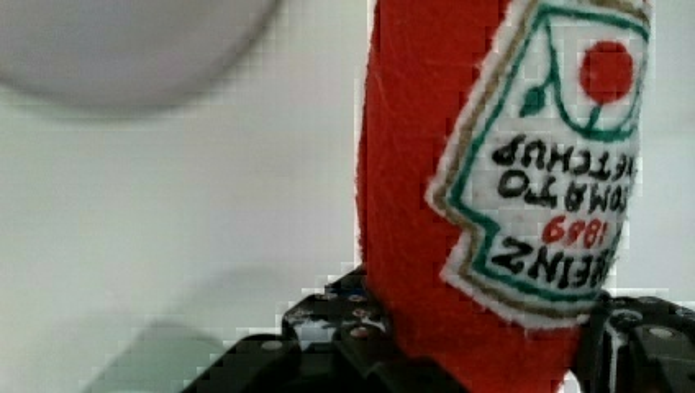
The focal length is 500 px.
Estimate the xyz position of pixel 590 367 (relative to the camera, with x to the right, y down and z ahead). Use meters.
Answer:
(0.059, 0.044, 0.128)

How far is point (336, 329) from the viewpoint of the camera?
0.368 ft

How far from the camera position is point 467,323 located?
4.78 inches

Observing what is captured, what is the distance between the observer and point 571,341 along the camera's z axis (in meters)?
0.129

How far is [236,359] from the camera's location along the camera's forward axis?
0.099 meters

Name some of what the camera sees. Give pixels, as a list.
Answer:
- ketchup [417,203]

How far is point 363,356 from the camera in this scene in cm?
9.9

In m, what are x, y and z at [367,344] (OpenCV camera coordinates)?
(0.003, 0.032, 0.105)

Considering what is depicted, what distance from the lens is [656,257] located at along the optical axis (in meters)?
0.305

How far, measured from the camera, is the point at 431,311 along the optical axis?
12.2 centimetres

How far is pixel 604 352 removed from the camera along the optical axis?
12.2 cm
